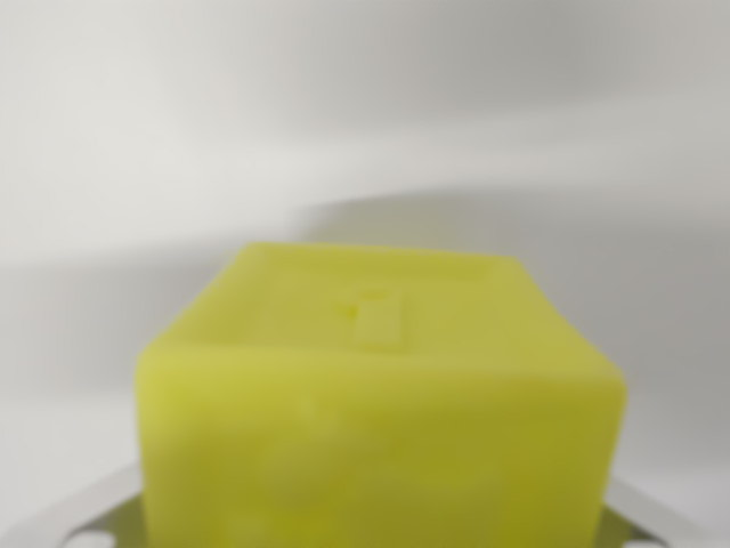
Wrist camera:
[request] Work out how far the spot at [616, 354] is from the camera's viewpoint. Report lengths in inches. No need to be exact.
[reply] 6 inches
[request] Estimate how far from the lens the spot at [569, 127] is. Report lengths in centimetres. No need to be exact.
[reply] 14 centimetres
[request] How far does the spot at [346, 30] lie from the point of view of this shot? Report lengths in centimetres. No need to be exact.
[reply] 13 centimetres
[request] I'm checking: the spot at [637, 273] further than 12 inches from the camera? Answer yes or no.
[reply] no
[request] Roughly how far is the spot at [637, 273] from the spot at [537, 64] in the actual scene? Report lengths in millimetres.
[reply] 57 millimetres
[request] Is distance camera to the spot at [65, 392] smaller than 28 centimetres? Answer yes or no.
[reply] yes
